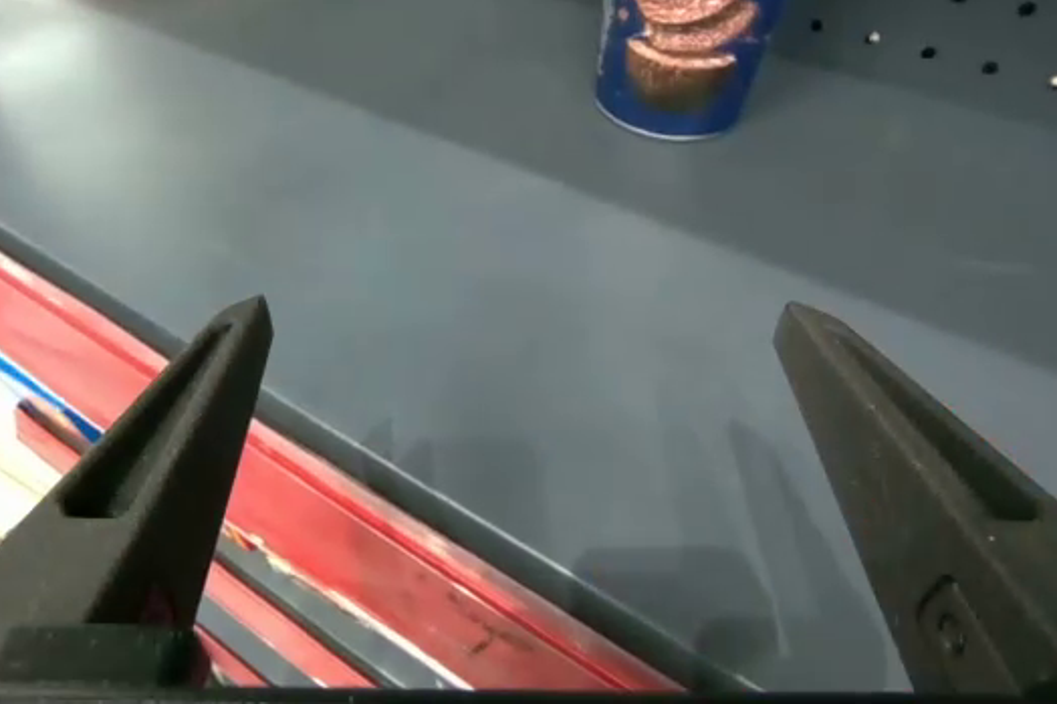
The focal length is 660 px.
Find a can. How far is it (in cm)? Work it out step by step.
Pixel: (688, 27)
Edges: (600, 59), (759, 59)
Apparent size = 759 − 600 = 159 px
Real size ≈ 7.0 cm
Depth = focal length × real size ÷ apparent size = 660 × 7.0 ÷ 159 = 29.1 cm
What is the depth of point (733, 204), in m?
0.282
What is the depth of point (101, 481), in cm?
8.2
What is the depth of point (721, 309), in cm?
24.2
